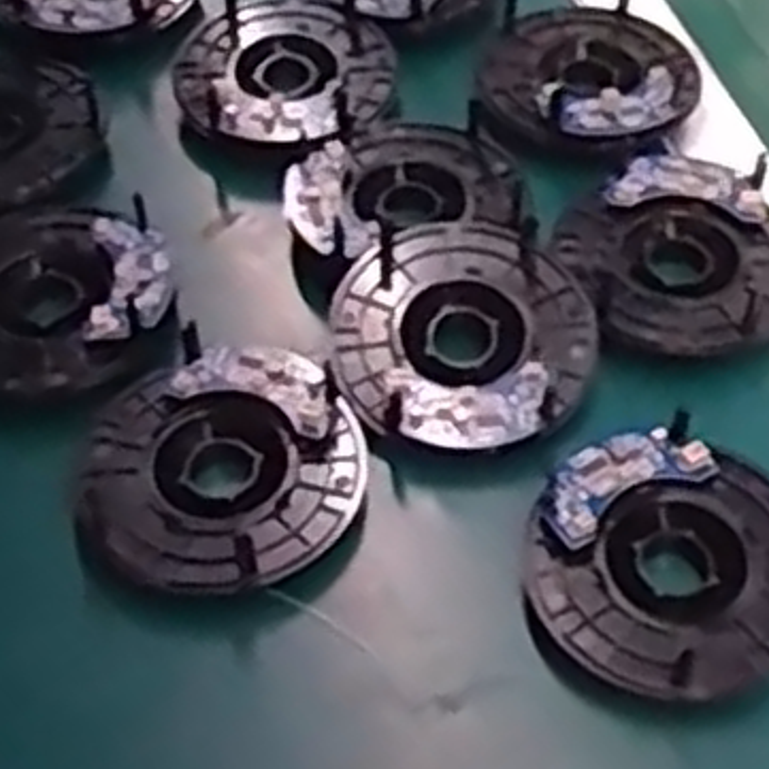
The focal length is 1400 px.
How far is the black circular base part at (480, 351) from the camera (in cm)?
55.3
